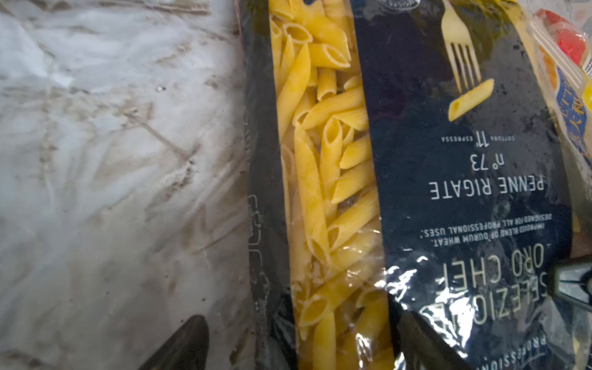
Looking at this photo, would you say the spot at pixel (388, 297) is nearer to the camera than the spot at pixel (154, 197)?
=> yep
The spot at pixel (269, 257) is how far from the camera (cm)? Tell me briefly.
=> About 10.2 cm from the camera.
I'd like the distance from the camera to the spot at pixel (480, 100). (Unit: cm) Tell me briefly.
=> I'd say 11.7 cm.
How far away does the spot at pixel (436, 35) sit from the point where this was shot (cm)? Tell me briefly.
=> Roughly 11.8 cm from the viewpoint.
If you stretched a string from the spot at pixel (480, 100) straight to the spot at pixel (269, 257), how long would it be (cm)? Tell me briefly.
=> About 12.0 cm apart.
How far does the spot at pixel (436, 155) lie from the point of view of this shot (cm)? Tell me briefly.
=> The spot at pixel (436, 155) sits about 10.5 cm away.
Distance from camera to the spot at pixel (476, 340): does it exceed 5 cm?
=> yep
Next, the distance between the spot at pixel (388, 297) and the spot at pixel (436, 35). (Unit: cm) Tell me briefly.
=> It's about 11.4 cm.
